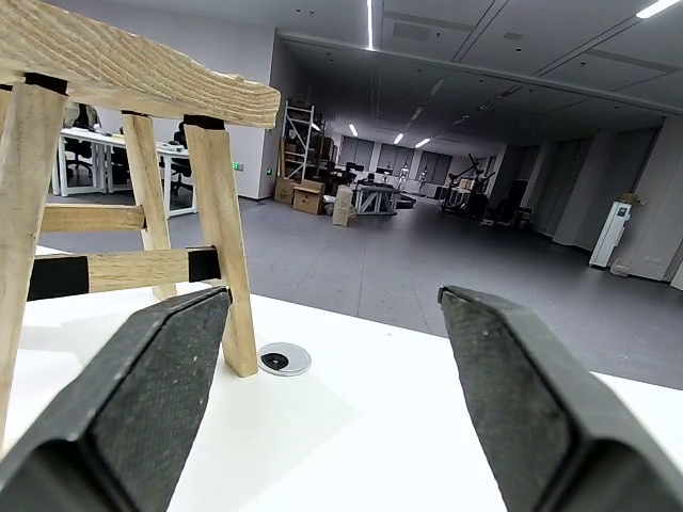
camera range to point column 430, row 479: 23.9 cm.
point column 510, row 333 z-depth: 6.6 cm.
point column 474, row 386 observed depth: 8.0 cm.
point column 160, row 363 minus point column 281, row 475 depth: -15.4 cm.
